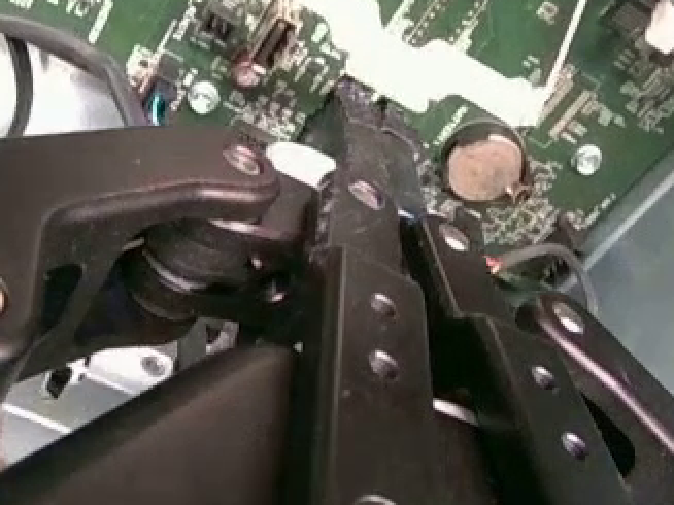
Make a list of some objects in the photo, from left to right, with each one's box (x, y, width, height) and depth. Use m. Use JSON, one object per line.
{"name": "black cable", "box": [6, 37, 29, 101], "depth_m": 0.205}
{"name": "black cable", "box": [495, 243, 103, 72], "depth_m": 0.211}

